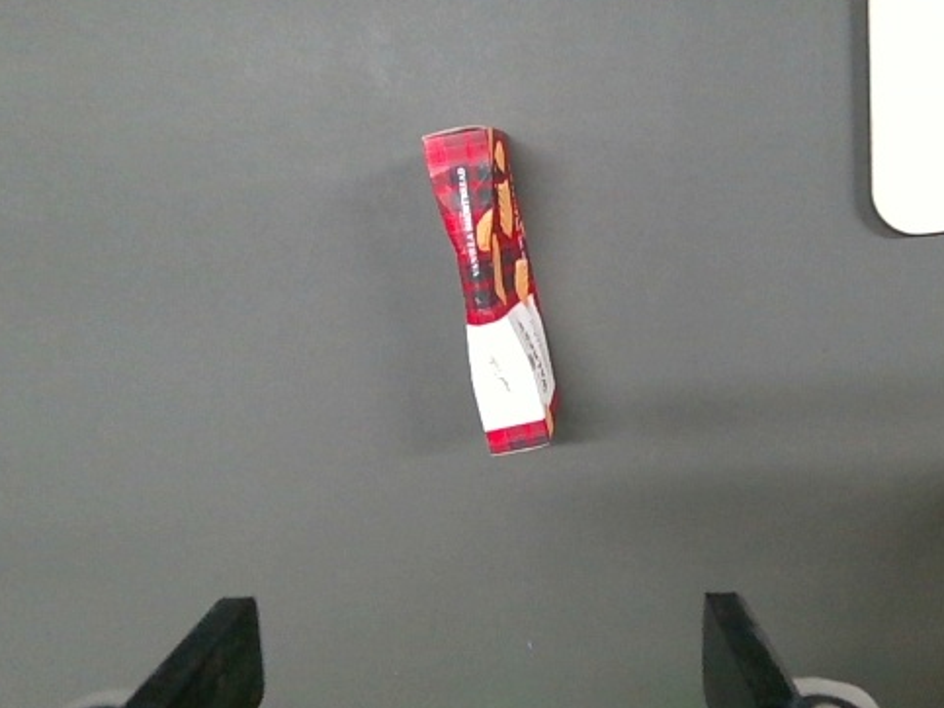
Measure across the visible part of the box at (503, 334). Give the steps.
Physical span ≈ 21.7 cm
Endpoints: (462, 127), (527, 449)
Span in the image = √((527 - 462)² + (449 - 127)²) = 328 px
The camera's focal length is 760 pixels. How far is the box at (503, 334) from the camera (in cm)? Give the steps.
Depth = focal length × physical span / span in the image = 760 × 21.7 / 328 = 50.3 cm
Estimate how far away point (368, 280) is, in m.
0.59
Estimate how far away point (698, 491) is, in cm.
61.3
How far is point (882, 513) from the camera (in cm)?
61.1
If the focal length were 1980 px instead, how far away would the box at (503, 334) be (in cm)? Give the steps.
Depth = focal length × physical span / span in the image = 1980 × 21.7 / 328 = 131.0 cm
